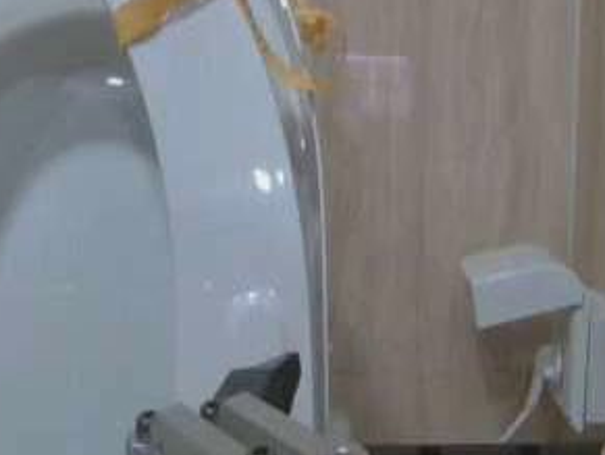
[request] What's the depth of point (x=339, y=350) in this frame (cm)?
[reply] Approximately 76.0 cm.
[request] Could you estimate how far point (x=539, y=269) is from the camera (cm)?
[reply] Approximately 61.8 cm.
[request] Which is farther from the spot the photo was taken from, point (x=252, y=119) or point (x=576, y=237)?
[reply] Point (x=576, y=237).
